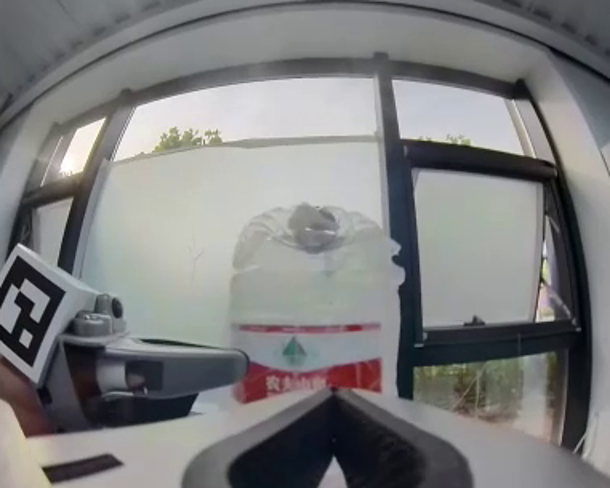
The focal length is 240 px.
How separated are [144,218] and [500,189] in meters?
1.780

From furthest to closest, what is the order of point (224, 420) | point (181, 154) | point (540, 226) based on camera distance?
point (181, 154) > point (540, 226) > point (224, 420)

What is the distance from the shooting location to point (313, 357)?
0.236 metres

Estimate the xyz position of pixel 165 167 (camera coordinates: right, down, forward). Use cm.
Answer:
(-75.3, -42.0, 122.5)

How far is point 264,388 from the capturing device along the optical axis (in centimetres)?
23.9

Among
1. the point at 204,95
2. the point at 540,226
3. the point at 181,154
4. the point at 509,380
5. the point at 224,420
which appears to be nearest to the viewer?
the point at 224,420

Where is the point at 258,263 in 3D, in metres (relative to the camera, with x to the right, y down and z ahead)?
(-0.056, 0.023, 0.291)

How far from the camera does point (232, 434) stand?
61 millimetres

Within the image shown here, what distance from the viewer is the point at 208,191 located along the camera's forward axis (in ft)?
3.702

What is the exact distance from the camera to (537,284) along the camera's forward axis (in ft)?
2.783

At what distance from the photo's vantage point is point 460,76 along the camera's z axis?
1.157 m

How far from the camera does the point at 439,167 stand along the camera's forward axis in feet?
3.209

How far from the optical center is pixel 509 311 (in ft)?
2.694

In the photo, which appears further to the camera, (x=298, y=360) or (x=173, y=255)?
(x=173, y=255)

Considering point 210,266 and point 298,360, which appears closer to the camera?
point 298,360

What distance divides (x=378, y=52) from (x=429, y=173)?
2.658ft

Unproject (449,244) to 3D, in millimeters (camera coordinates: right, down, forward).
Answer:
(613, -9, 923)

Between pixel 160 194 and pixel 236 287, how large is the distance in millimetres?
1128

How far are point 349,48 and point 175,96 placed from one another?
1123 millimetres

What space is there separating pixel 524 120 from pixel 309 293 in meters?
1.738

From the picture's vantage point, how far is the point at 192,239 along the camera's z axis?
1067 millimetres

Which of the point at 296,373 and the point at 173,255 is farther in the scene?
the point at 173,255

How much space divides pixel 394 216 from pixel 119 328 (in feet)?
2.852
